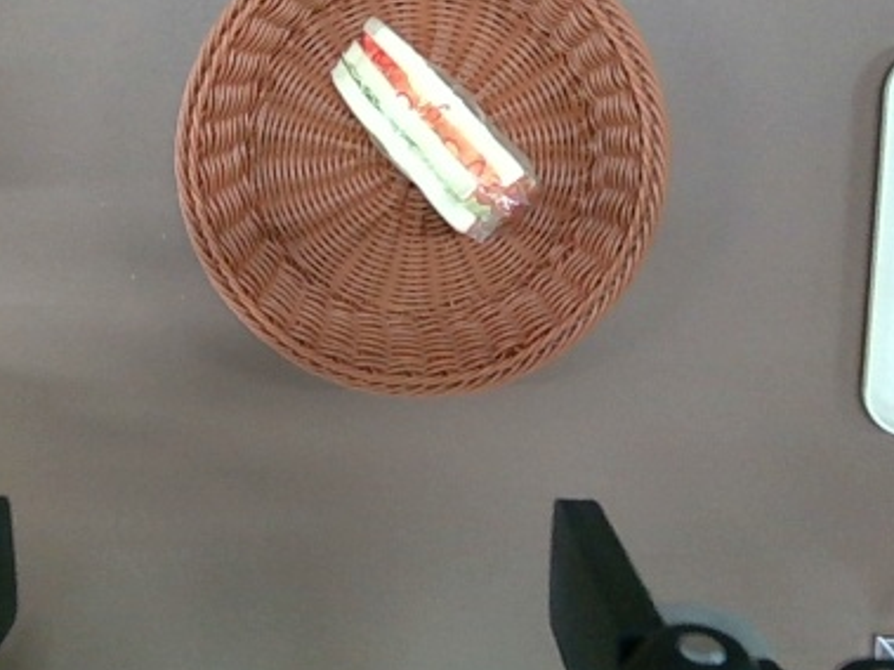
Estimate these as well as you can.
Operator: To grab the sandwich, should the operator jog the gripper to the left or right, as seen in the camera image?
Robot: right
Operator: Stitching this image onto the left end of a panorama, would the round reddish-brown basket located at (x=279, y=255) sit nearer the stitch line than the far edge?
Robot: no
